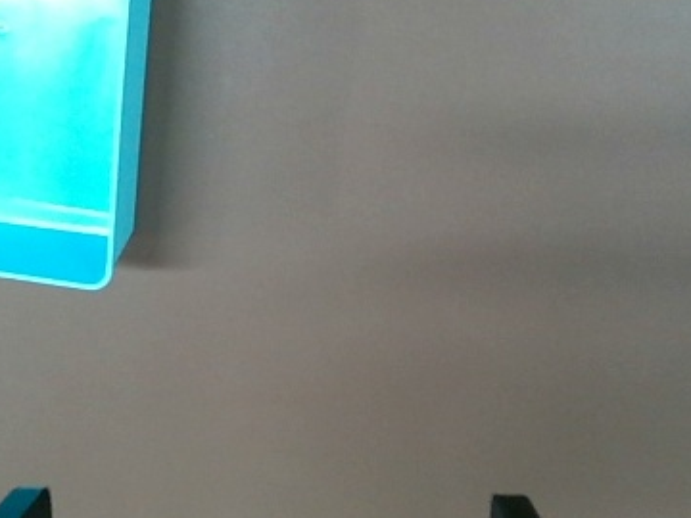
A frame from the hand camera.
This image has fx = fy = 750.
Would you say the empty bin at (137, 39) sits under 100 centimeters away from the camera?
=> yep
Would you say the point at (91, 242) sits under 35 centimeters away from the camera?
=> nope
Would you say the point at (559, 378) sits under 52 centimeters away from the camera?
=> nope
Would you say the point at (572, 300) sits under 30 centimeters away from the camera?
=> nope
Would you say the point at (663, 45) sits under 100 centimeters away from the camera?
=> yep
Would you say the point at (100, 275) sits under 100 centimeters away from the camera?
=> yep
